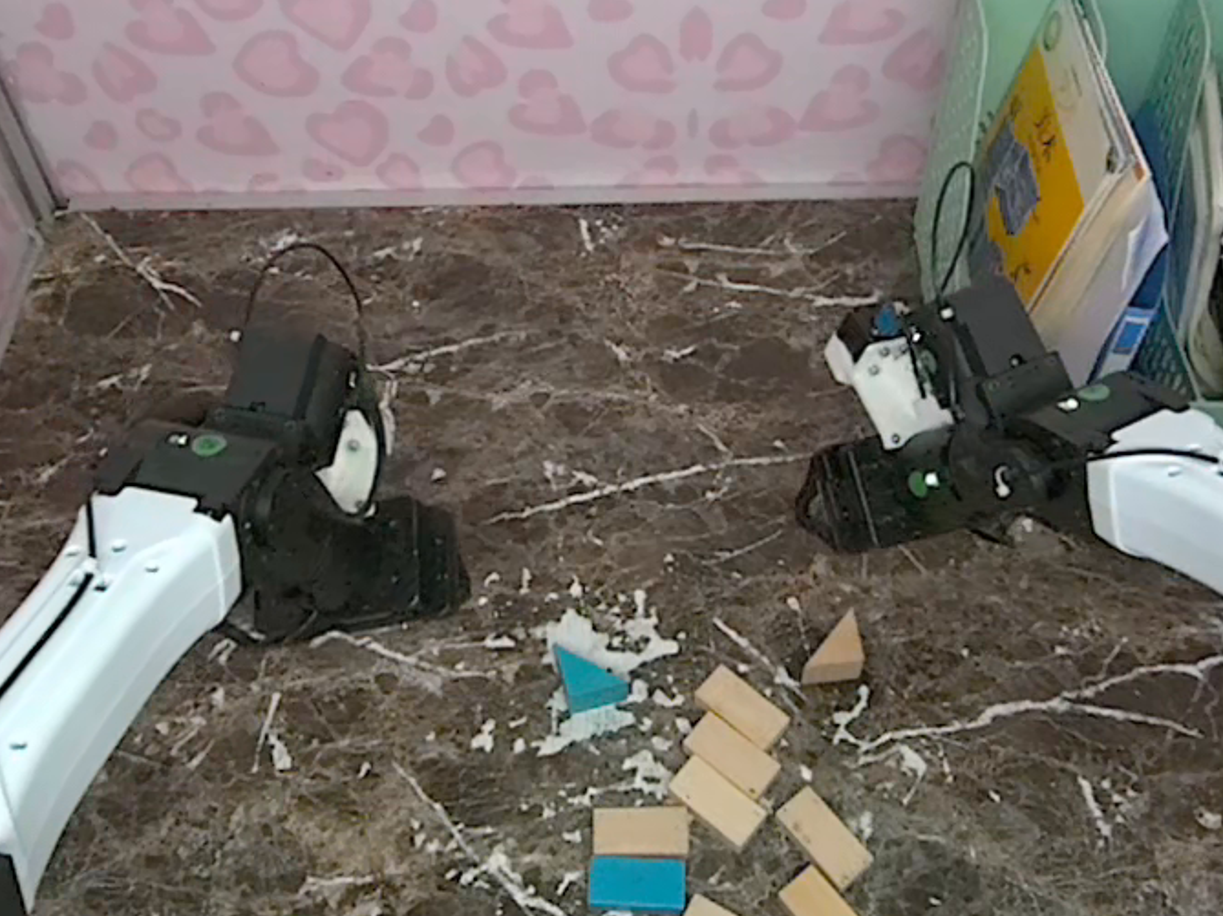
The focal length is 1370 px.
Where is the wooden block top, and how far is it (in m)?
(726, 695), 0.922 m
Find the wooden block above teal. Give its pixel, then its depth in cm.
(622, 836), 86.4 cm
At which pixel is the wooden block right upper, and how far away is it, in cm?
(805, 814), 87.3 cm
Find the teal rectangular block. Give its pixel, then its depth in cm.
(611, 884), 84.4 cm
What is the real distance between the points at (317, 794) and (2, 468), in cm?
38.0
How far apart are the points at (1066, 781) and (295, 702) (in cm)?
51.8
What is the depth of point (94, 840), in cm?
87.8
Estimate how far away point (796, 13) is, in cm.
113.0
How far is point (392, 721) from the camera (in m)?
0.92
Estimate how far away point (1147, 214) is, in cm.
87.7
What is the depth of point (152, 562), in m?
0.55
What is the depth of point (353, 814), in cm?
88.6
